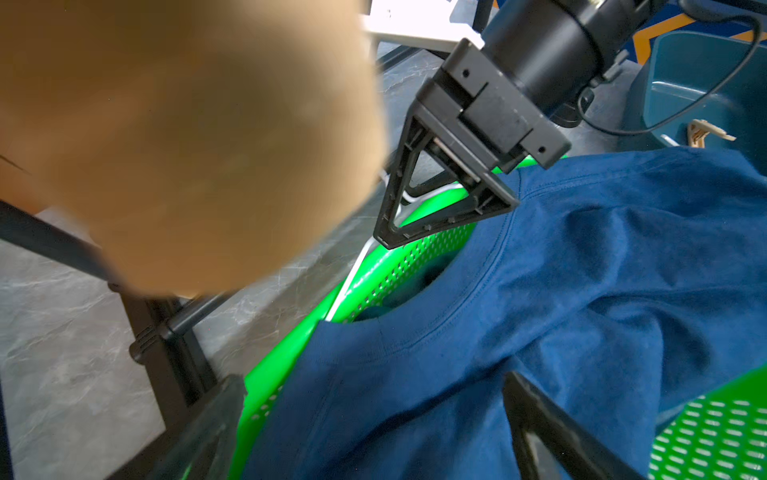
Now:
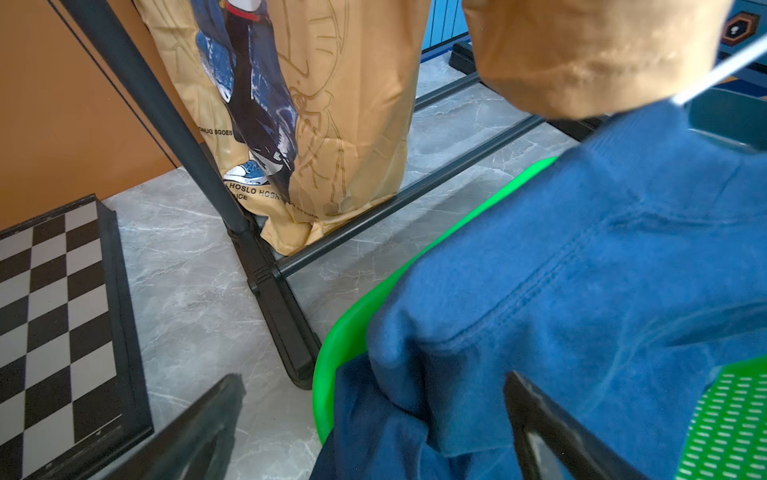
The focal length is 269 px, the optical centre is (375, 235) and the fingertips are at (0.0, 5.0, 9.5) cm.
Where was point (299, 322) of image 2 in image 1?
[195, 394]
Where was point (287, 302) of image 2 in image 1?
[181, 369]
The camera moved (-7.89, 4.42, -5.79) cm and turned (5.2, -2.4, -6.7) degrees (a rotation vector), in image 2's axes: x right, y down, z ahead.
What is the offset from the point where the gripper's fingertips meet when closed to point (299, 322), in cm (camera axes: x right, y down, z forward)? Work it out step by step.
Match in image 1: (195, 394)
Lens distortion: small
Corrected for the turn = (195, 394) rotated by (-5.2, 2.4, 6.7) degrees = (182, 401)
Shift in x = 182 − 299 = -117 px
Pixels from centre = 182 − 375 = -193 px
Depth = (focal length × move right − pixels from centre × move ahead) / shift = (269 × (-7.89) − (-193) × (-5.79)) / (-117) = (-2122.41 − 1117.47) / (-117) = -3239.88 / (-117) = 27.7 cm
Right of the camera ≈ -7.9 cm
Down from the camera ≈ 8.4 cm
From the fingertips = (right, down, depth) − fingertips = (-7.9, 8.4, 27.7) − (0.0, 5.0, 9.5) = (-7.9, 3.4, 18.2) cm
Would closing now pinch that exact spot? no
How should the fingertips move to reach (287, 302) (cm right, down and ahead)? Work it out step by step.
Match in image 1: (181, 369)
Lens distortion: small
Corrected for the turn = (181, 369) rotated by (-5.2, 2.4, 6.7) degrees = (173, 372)
Shift in x = 173 − 287 = -114 px
Pixels from centre = 173 − 375 = -202 px
Depth = (focal length × move right − pixels from centre × move ahead) / shift = (269 × (-7.89) − (-202) × (-5.79)) / (-114) = (-2122.41 − 1169.58) / (-114) = -3291.99 / (-114) = 28.9 cm
Right of the camera ≈ -9.5 cm
Down from the camera ≈ 6.7 cm
From the fingertips = (right, down, depth) − fingertips = (-9.5, 6.7, 28.9) − (0.0, 5.0, 9.5) = (-9.5, 1.7, 19.4) cm
Would closing now pinch that exact spot? no
